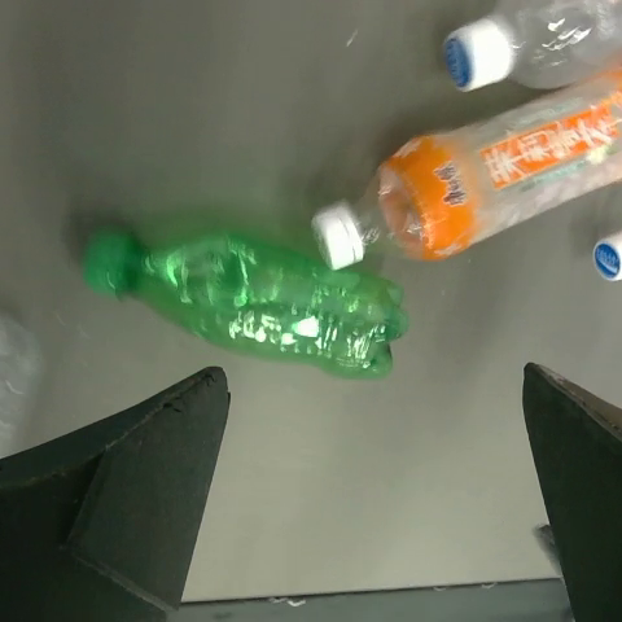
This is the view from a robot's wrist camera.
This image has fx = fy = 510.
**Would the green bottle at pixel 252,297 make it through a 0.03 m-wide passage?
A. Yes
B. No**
B

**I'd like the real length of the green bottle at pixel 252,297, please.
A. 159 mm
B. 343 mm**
A

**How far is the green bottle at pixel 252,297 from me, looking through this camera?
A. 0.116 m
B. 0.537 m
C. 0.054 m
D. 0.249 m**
D

